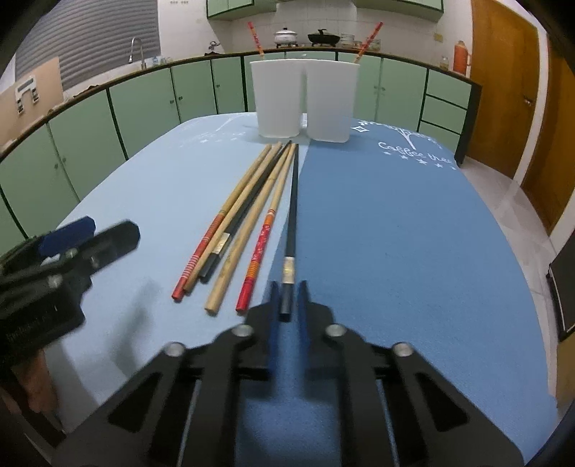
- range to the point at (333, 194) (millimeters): 204
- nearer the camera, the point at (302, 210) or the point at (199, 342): point at (199, 342)
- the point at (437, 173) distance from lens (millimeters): 245
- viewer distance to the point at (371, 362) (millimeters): 61
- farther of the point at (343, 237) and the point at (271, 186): point at (271, 186)
